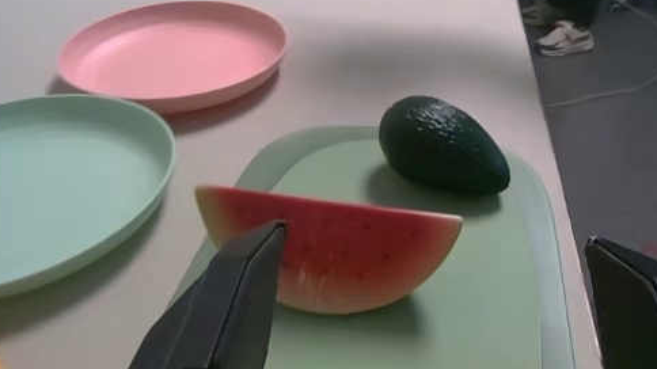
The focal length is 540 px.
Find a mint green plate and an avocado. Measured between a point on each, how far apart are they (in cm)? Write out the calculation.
Mint green plate: pixel (61, 174), depth ≈ 36.3 cm
Avocado: pixel (433, 143), depth ≈ 34.6 cm
Gap in the image plane ≈ 25.3 cm
Depth gap = 36.3 - 34.6 = 1.7 cm
Total distance = √(gap in the image plane² + depth gap²) = √(25.3² + 1.7²) = 25.4 cm
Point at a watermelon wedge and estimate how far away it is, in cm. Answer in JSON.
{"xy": [354, 258], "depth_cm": 26.1}
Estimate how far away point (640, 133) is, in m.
1.839
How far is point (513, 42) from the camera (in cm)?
54.5
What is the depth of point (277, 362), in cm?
26.4
